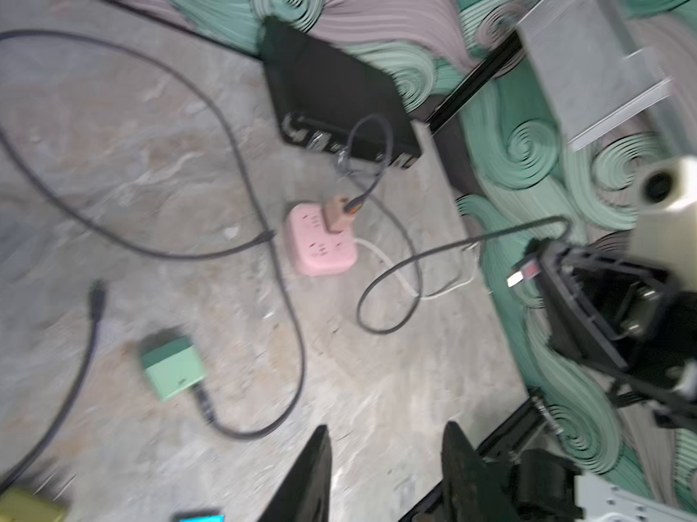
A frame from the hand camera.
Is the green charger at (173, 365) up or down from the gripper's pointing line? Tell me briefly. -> It's down.
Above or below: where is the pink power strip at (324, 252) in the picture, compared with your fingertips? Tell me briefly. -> The pink power strip at (324, 252) appears above the fingertips in the picture.
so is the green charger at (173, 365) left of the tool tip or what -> Yep.
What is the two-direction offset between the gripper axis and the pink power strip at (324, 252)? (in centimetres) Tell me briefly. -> Go 8.9 centimetres left and 8.5 centimetres down.
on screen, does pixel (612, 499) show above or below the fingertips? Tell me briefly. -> Pixel (612, 499) appears below the fingertips in the shot.
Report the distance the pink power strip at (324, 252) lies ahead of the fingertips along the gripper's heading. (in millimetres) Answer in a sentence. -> The remaining forward travel before the fingers are even with the pink power strip at (324, 252) is 321 millimetres.
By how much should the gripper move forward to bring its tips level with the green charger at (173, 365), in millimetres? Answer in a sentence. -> Projected onto the approach axis, the distance from the fingertips to the green charger at (173, 365) comes to 145 millimetres.
